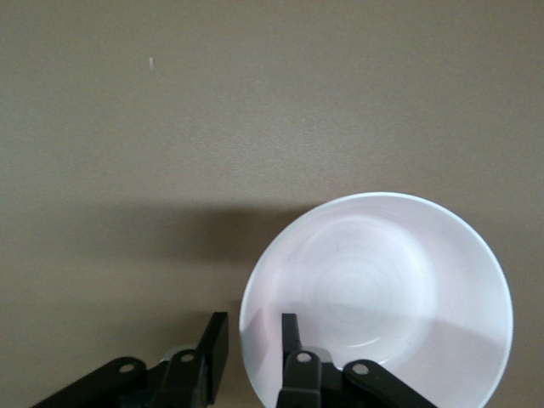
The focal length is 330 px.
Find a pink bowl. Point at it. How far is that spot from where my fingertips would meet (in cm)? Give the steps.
Where the fingertips would meet: pixel (253, 332), depth ≈ 16.4 cm
Pink bowl: pixel (378, 297), depth ≈ 18.5 cm
Ahead = object depth - fingertip depth = 18.5 - 16.4 = 2.1 cm
Right of the fingertips ≈ 6.9 cm
Down from the fingertips ≈ -1.2 cm
Straight-line distance = sqrt(ahead^2 + right^2 + down^2) = sqrt(2.1^2 + 6.9^2 + (-1.2)^2) = 7.3 cm
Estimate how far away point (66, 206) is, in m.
0.179
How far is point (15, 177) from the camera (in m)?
0.177
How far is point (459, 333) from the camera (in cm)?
16.7
